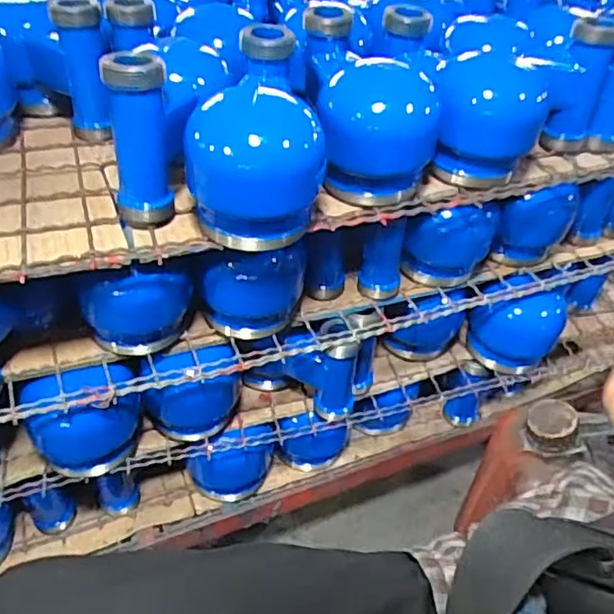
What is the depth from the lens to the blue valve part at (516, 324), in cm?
64.4
